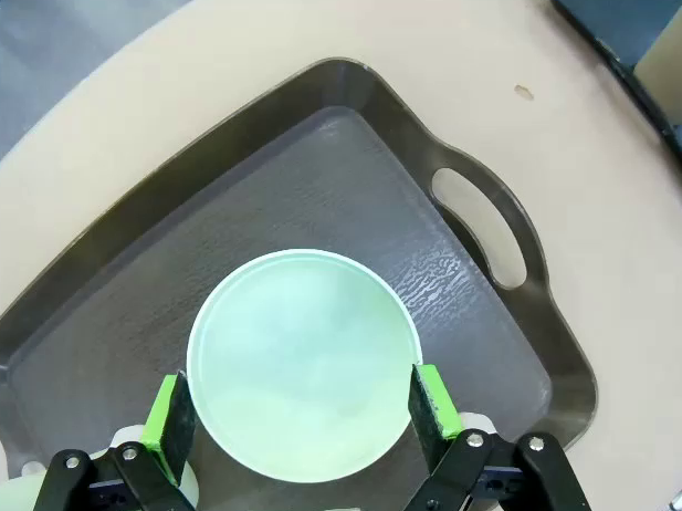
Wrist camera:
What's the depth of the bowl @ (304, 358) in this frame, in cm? around 19.1 centimetres
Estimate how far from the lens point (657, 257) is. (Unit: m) around 0.239 metres
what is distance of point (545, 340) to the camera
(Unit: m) around 0.222 metres
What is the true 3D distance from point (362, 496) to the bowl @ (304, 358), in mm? around 110 millimetres
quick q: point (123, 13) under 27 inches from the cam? yep
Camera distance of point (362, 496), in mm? around 222 millimetres
